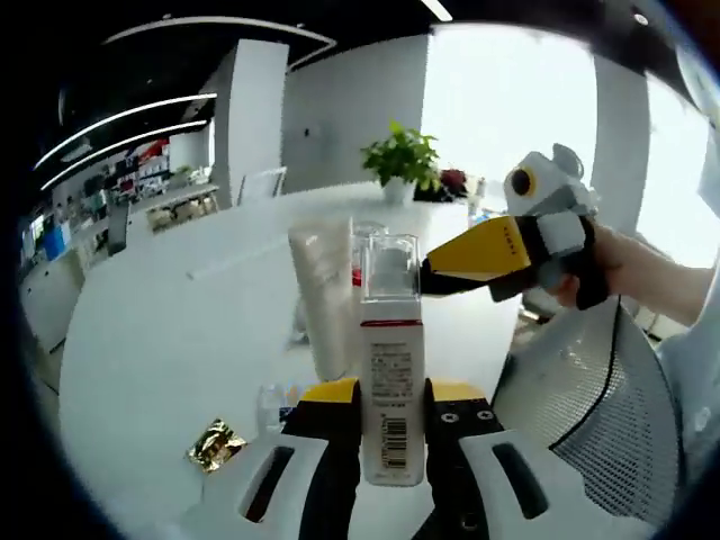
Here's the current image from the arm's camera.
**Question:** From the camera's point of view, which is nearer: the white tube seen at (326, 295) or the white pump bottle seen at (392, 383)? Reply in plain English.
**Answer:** Should be the white pump bottle.

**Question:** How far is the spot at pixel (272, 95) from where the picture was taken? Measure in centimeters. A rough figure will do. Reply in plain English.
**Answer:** Roughly 187 cm from the viewpoint.

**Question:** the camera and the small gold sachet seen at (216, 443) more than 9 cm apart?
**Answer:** Yes.

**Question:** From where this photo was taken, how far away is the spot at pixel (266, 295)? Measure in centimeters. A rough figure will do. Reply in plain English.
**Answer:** The depth is 38 cm.

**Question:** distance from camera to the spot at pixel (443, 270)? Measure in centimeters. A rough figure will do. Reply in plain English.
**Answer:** 10 cm, roughly.

